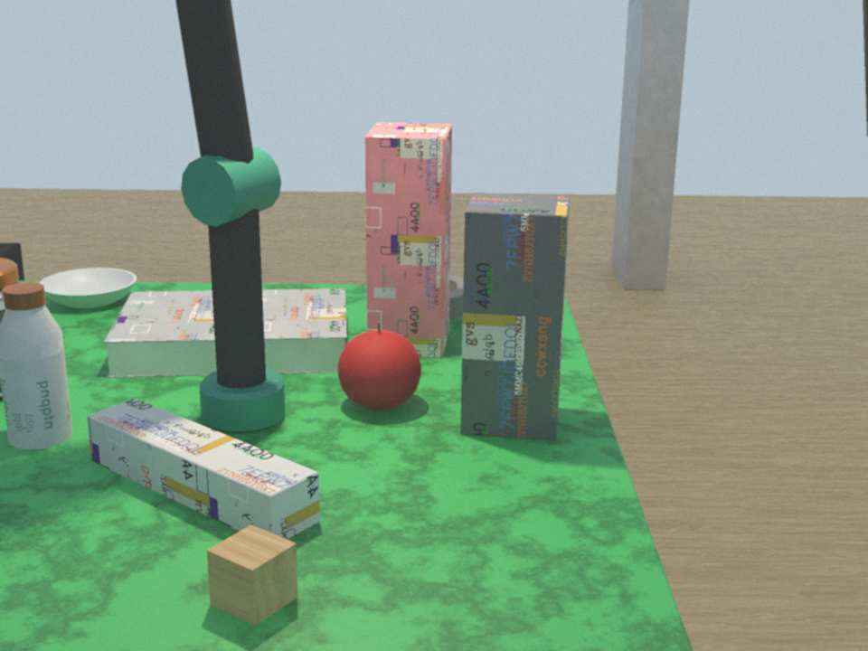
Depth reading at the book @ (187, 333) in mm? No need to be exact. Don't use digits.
one thousand thirteen millimetres

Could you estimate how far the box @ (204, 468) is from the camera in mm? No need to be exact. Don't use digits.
seven hundred fifty-two millimetres

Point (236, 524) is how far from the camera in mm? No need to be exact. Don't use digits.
seven hundred forty-six millimetres

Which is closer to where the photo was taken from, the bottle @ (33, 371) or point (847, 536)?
the bottle @ (33, 371)

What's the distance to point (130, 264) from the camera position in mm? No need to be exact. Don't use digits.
four thousand two hundred one millimetres

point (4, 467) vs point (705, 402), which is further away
point (705, 402)

